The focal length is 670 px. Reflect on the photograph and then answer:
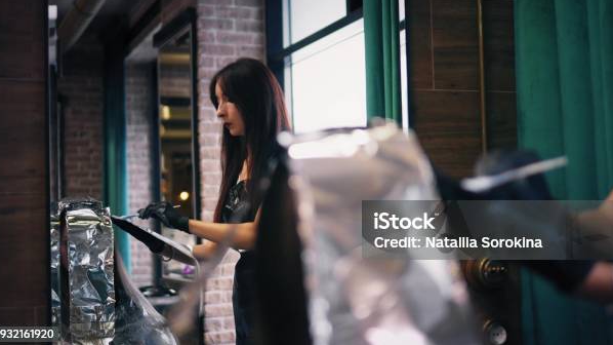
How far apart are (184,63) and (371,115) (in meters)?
3.45

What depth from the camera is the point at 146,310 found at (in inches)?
63.6

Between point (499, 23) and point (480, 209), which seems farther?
point (499, 23)

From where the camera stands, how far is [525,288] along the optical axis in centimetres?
189

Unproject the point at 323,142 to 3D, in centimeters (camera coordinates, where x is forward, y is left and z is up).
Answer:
(75, -2, 3)

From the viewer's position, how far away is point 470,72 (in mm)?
2135

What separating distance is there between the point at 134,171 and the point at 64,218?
5.20 meters

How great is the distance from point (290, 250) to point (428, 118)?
147 centimetres

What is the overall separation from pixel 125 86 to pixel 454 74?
510cm

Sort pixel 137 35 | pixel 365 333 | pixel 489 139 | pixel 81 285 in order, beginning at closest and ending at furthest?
pixel 365 333 → pixel 81 285 → pixel 489 139 → pixel 137 35

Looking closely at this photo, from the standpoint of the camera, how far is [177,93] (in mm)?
5943

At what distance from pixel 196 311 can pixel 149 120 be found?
316 centimetres

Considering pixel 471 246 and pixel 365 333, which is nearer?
pixel 365 333

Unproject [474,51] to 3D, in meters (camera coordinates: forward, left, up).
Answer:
(2.13, -0.53, 0.38)

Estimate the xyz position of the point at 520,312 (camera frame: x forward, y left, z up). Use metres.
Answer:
(2.01, -0.64, -0.42)

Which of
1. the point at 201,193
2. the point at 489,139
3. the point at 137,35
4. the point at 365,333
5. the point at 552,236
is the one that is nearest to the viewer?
the point at 365,333

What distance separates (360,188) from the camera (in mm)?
719

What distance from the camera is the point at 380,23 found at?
7.39 feet

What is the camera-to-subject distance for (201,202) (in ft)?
13.9

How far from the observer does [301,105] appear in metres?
4.20

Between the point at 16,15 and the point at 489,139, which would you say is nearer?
the point at 16,15

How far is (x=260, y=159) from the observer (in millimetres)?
2215

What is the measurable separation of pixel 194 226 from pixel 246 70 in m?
0.56
